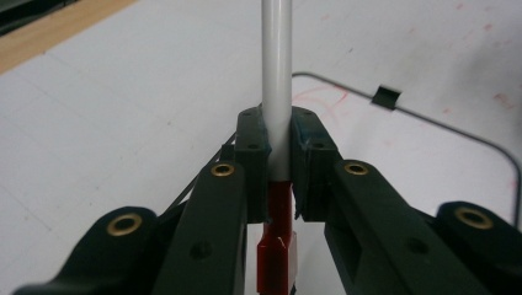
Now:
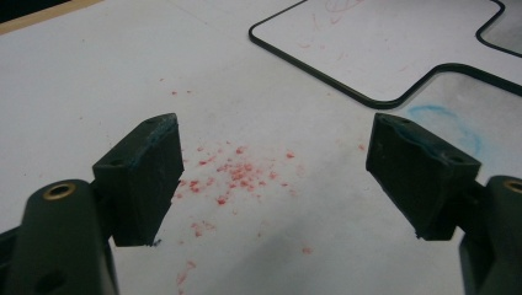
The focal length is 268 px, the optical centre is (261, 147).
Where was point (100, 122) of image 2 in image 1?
out of view
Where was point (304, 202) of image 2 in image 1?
out of view
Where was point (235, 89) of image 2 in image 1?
out of view
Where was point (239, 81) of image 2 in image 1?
out of view
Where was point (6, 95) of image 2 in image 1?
out of view
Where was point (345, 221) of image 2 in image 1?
out of view
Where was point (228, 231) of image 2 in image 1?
out of view
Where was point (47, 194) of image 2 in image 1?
on the gripper
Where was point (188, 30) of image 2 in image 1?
out of view
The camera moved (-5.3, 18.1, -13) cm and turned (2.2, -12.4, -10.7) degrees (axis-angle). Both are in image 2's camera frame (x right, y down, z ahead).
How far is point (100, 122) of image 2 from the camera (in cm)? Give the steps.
Match in image 1: out of view, so can't triangulate
Estimated depth ≈ 19.9 cm
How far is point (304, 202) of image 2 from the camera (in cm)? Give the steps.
Match in image 1: out of view, so can't triangulate
Estimated depth ≈ 14.9 cm
